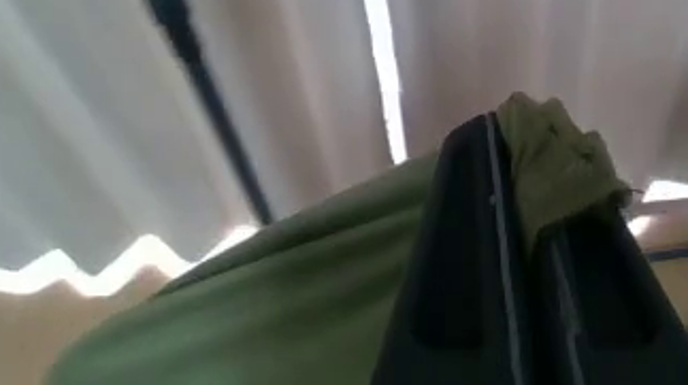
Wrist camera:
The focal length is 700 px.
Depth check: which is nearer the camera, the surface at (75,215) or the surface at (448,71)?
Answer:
The surface at (448,71).
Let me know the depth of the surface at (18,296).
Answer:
Roughly 145.5 cm.
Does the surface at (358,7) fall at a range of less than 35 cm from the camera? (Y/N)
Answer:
N.
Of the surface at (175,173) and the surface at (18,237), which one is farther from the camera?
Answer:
The surface at (18,237).
